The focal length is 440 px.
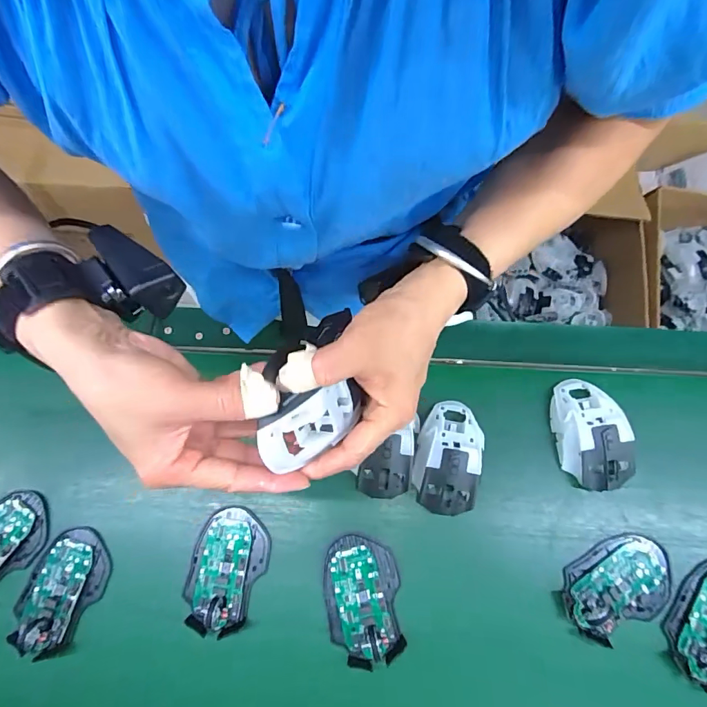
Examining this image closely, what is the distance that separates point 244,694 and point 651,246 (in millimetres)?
1056

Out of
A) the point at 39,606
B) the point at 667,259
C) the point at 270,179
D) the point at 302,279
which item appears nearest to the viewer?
the point at 270,179

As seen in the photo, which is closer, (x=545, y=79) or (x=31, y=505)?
(x=545, y=79)

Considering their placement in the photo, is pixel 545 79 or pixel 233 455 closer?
pixel 545 79

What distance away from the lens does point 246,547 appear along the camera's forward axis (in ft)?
1.38

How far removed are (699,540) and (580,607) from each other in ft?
0.46

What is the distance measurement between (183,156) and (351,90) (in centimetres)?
7.6

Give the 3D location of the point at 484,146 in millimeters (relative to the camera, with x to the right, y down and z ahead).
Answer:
(59, -92, 207)

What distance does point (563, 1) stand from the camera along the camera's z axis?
15.9 cm

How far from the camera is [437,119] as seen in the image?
0.626 ft

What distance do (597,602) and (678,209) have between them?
1361mm

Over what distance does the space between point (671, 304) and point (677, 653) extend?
0.76m

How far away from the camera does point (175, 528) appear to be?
43.6 centimetres

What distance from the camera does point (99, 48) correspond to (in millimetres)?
162

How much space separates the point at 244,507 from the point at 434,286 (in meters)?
0.31

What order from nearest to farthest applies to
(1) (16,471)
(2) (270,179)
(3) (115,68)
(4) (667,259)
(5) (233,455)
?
1. (3) (115,68)
2. (2) (270,179)
3. (5) (233,455)
4. (1) (16,471)
5. (4) (667,259)

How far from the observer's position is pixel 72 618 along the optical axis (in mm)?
399

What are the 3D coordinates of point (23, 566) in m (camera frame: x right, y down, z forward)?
(-0.339, 0.221, 0.426)

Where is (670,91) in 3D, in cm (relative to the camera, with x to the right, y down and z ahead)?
(13.4, -11.0, 19.7)

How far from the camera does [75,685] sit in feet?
1.43

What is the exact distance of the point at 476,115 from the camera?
0.19 meters

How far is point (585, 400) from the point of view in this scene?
454 millimetres

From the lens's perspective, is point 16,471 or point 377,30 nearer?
point 377,30
